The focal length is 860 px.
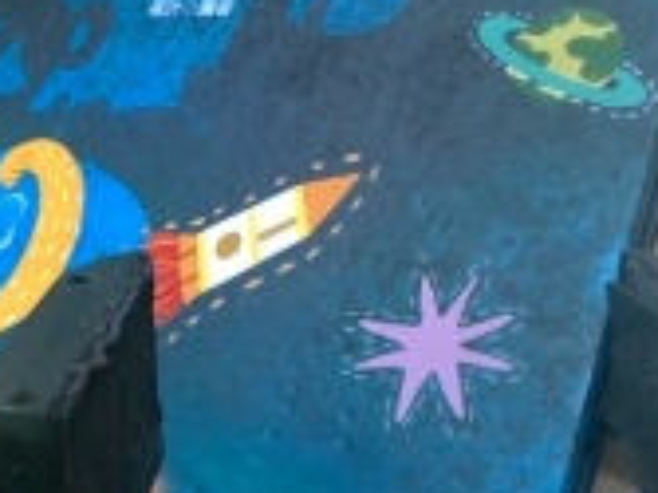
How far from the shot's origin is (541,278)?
0.327 feet

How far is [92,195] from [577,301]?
0.100 metres

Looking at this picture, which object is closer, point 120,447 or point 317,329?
point 120,447

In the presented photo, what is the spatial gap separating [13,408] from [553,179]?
0.069 metres

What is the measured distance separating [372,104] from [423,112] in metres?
0.011

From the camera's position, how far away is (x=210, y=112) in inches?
6.29

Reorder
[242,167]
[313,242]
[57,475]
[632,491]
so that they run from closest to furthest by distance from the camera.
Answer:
[57,475] < [632,491] < [313,242] < [242,167]

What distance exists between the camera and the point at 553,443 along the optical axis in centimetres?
9.0

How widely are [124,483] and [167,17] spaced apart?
12.1 cm

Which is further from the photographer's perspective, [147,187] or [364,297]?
[147,187]

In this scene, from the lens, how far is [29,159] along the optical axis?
0.580ft

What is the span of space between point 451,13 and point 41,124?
0.092 m

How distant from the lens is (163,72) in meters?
0.171

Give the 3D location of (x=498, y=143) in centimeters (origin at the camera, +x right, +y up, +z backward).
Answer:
(2.3, 1.4, -11.5)

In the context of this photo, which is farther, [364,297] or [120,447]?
[364,297]

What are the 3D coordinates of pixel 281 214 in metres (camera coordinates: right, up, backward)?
(-0.007, 0.005, -0.132)

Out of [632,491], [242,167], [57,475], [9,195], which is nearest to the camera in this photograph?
[57,475]

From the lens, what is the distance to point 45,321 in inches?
3.14

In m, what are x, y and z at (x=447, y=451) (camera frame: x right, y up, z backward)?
(0.013, -0.023, -0.094)

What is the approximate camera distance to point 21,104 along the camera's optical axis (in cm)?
18.7

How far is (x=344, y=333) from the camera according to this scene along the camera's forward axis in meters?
0.110

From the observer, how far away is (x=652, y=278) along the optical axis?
89 mm

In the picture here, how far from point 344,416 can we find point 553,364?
2.5 cm
